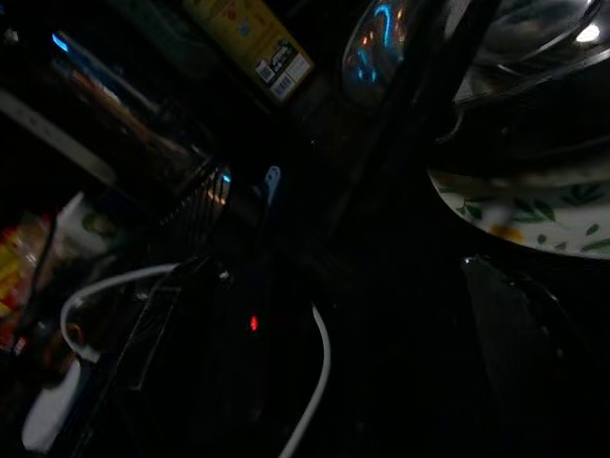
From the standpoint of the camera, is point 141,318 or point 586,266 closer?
point 141,318

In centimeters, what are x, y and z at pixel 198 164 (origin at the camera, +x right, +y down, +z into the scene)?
(-9.1, -5.6, 35.0)

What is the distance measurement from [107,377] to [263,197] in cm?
26.9

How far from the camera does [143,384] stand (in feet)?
0.22

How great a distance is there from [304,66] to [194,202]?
0.683 ft

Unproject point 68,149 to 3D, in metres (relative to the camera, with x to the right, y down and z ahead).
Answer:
(-0.199, -0.067, 0.344)

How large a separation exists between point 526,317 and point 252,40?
416mm

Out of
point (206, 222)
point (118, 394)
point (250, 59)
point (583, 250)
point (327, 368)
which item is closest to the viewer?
point (118, 394)

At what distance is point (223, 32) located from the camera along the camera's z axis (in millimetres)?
409

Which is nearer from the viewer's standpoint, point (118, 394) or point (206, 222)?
point (118, 394)

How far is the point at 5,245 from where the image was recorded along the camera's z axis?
55.1cm

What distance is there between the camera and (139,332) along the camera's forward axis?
7.6 centimetres

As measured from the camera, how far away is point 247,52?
1.383 ft

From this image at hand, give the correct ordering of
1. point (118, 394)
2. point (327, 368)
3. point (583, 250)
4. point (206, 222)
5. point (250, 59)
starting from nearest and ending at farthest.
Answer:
point (118, 394)
point (583, 250)
point (327, 368)
point (206, 222)
point (250, 59)

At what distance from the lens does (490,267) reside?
94 millimetres

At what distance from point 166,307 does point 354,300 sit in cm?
12.3

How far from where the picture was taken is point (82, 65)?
0.30 metres

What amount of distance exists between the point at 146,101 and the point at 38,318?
0.26 metres

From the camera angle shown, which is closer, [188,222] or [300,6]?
[188,222]

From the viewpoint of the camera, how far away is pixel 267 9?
417 millimetres

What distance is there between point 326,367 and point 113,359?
116 mm

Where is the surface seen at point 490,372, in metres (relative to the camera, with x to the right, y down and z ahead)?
(0.039, 0.030, 0.084)

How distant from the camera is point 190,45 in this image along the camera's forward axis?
0.36 meters
